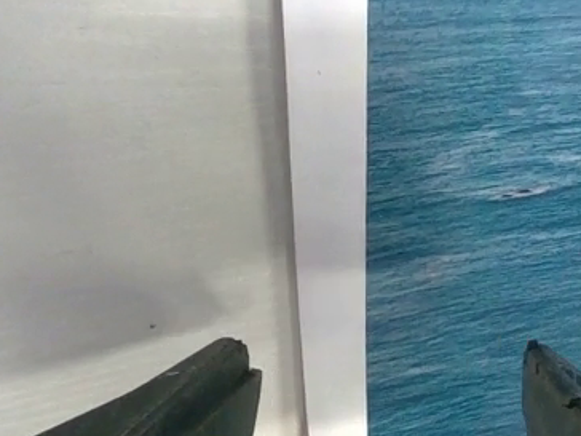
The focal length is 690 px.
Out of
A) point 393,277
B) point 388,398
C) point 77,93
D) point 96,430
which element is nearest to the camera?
point 96,430

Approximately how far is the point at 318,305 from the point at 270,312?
12mm

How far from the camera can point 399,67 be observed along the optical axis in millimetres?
141

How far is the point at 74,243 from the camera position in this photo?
5.53 inches

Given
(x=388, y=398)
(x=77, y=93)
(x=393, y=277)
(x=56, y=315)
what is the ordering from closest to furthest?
(x=77, y=93) → (x=56, y=315) → (x=393, y=277) → (x=388, y=398)

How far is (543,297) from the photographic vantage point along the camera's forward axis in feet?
0.617

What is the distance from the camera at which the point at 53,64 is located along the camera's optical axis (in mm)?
123

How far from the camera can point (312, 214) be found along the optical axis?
153 mm

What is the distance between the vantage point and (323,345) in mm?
172

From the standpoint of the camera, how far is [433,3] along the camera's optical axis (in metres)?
0.136

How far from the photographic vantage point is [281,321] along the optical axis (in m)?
0.165

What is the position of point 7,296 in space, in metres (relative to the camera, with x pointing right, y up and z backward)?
(-0.053, -0.015, -0.142)

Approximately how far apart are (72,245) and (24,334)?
2.2 cm

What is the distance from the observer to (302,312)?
16.5cm

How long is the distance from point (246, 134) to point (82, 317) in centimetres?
5.1

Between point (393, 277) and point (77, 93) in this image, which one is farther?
point (393, 277)

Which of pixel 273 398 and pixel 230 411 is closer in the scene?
pixel 230 411

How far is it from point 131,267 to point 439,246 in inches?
2.80

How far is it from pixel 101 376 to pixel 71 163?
0.051 metres

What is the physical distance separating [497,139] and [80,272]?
9.4cm

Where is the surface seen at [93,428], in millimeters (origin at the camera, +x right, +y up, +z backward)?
(-26, -29, -97)

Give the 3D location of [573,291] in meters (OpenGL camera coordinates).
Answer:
(0.082, -0.021, -0.190)

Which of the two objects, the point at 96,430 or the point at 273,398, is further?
the point at 273,398
